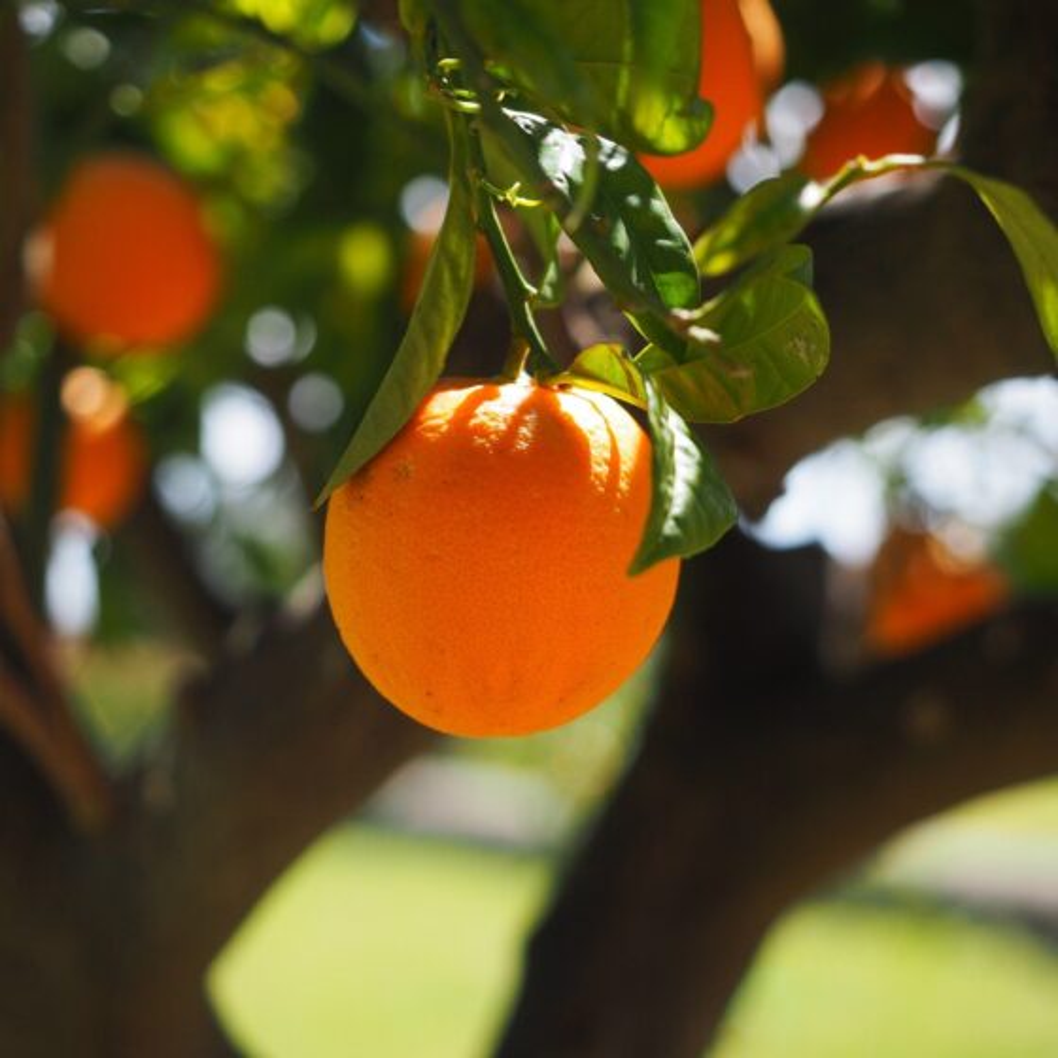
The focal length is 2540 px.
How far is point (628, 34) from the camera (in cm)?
52.7
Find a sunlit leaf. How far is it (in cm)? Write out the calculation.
Location: (681, 492)
Opposite edges: (656, 386), (686, 556)
Apparent size = sqrt((686 - 656)^2 + (556 - 386)^2) = 173 px
Actual size: about 3.3 cm
Depth = focal length * actual size / apparent size = 2540 * 3.3 / 173 = 48.5 cm
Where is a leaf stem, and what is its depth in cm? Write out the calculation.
Location: (507, 267)
Opposite edges: (467, 123), (541, 371)
Apparent size = sqrt((541 - 467)^2 + (371 - 123)^2) = 259 px
Actual size: about 5.6 cm
Depth = focal length * actual size / apparent size = 2540 * 5.6 / 259 = 54.9 cm
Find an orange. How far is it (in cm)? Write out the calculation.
Location: (497, 558)
Opposite edges: (429, 724), (569, 392)
Apparent size = sqrt((569 - 429)^2 + (724 - 392)^2) = 360 px
Actual size: about 7.6 cm
Depth = focal length * actual size / apparent size = 2540 * 7.6 / 360 = 53.6 cm
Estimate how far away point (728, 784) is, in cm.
116.6
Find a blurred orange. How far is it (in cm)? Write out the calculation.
Location: (125, 255)
Opposite edges: (99, 155), (150, 344)
Apparent size = sqrt((150 - 99)^2 + (344 - 155)^2) = 196 px
Actual size: about 8.7 cm
Depth = focal length * actual size / apparent size = 2540 * 8.7 / 196 = 112.7 cm
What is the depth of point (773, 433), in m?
0.858
